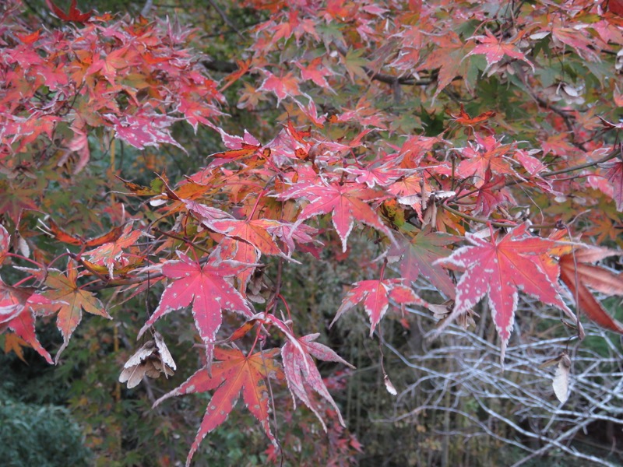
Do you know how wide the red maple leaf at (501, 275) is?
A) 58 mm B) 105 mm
A)
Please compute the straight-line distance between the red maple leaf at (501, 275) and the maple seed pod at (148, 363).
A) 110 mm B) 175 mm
B)
